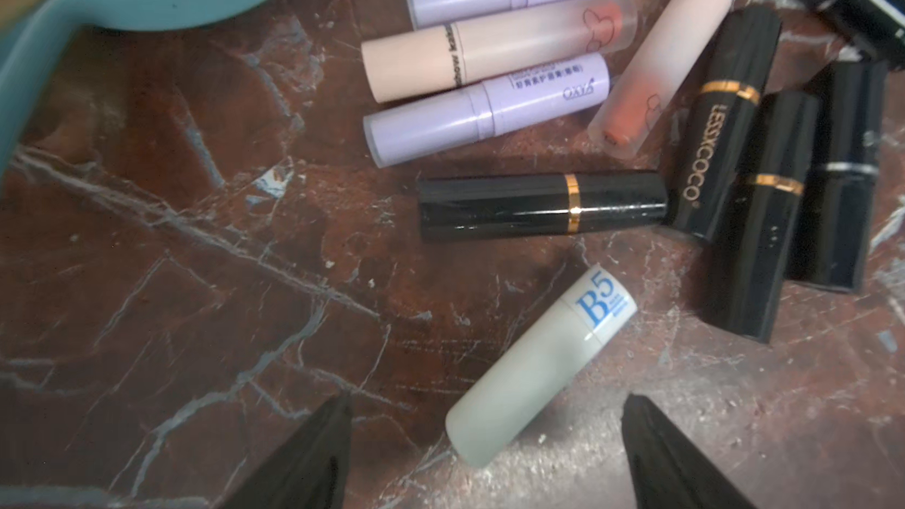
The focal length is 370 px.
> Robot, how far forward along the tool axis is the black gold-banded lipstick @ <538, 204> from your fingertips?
roughly 4.0 cm
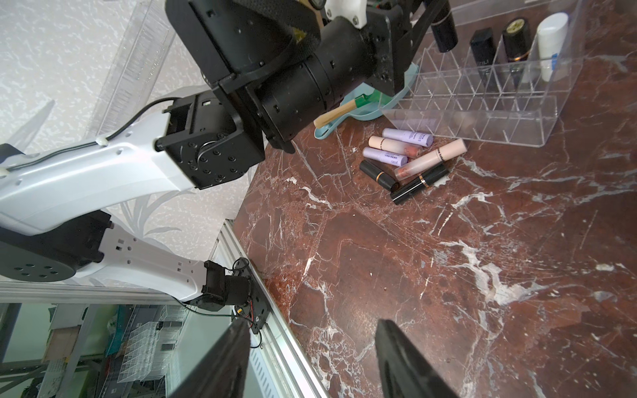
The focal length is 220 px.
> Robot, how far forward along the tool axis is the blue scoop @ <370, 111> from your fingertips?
roughly 39.3 cm
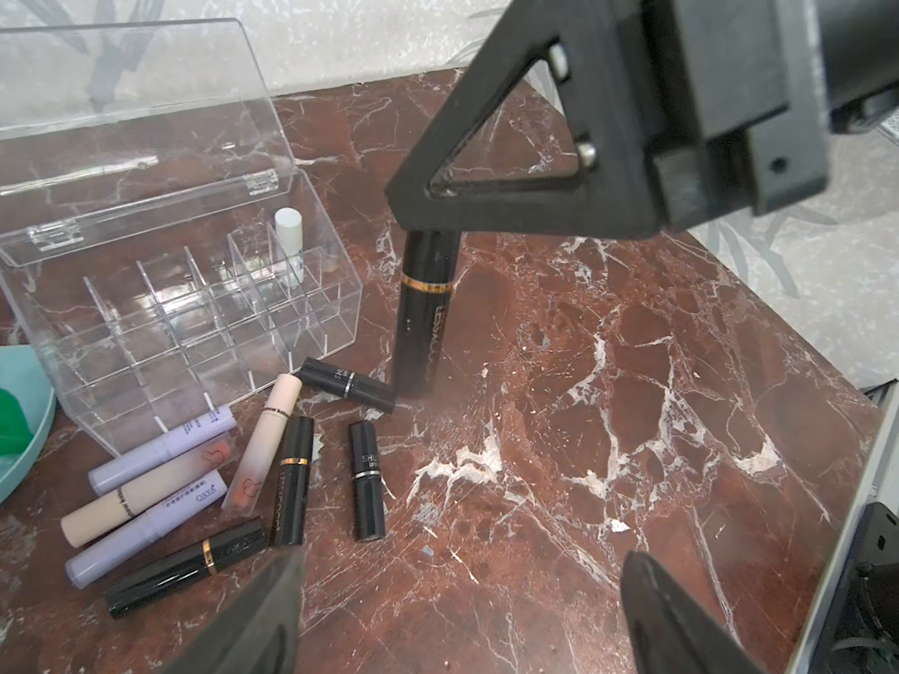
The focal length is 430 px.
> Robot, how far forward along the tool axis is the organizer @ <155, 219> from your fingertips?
roughly 21.0 cm
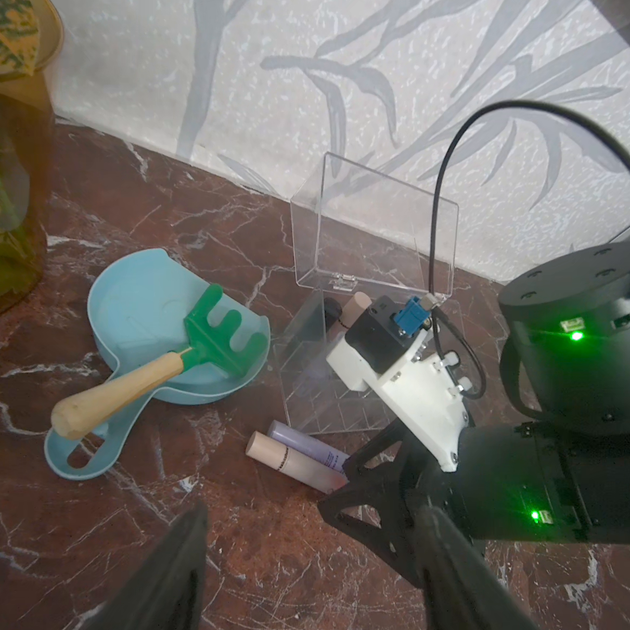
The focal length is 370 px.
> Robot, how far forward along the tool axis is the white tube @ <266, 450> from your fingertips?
roughly 14.7 cm
